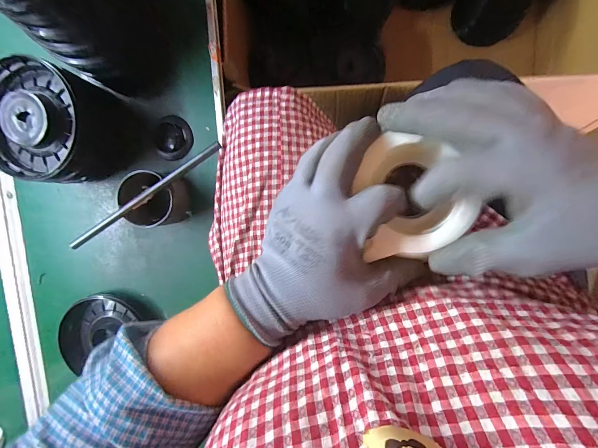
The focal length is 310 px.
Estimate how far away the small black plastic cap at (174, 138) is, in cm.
44.5
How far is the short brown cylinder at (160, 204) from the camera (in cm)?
42.4
